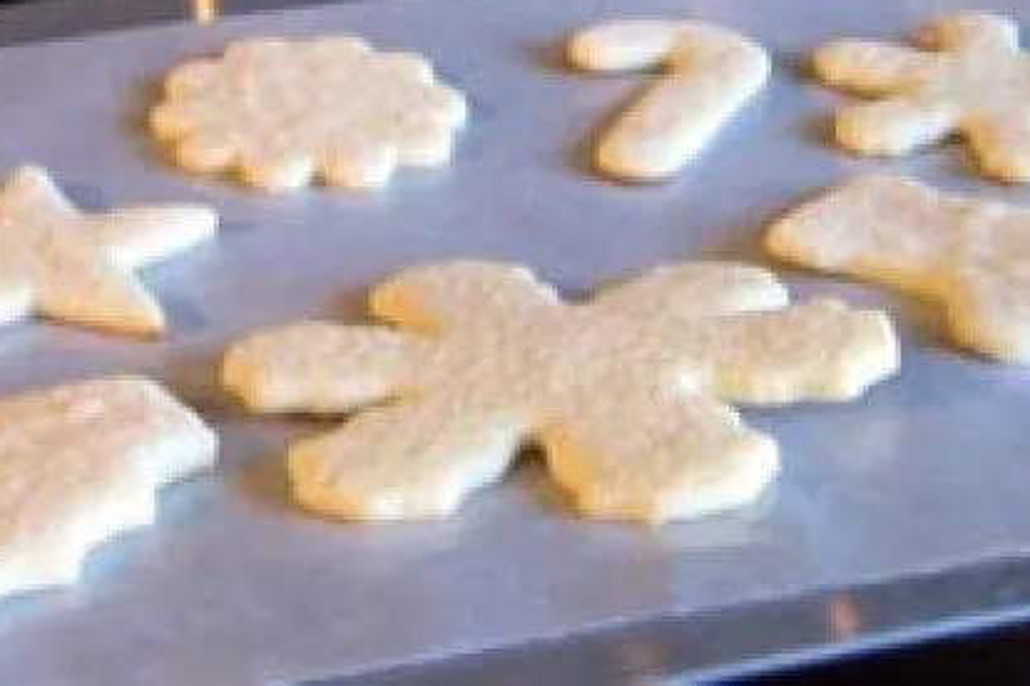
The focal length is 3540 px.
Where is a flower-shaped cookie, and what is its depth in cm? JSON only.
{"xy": [307, 113], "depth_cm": 78.5}
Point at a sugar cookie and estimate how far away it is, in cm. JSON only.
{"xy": [553, 386], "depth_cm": 67.4}
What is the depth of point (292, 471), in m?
0.66
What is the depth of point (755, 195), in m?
0.76
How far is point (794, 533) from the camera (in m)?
0.64
